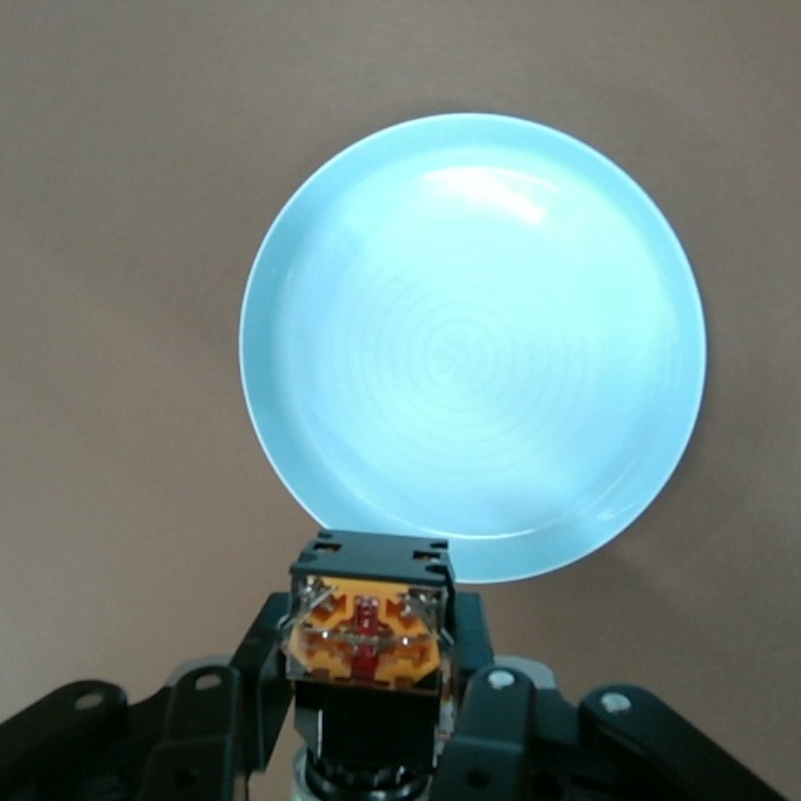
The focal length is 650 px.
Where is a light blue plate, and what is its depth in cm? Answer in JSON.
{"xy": [471, 326], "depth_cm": 26.2}
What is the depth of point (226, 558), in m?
0.322
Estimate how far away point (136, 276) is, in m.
0.303
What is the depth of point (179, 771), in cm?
8.6
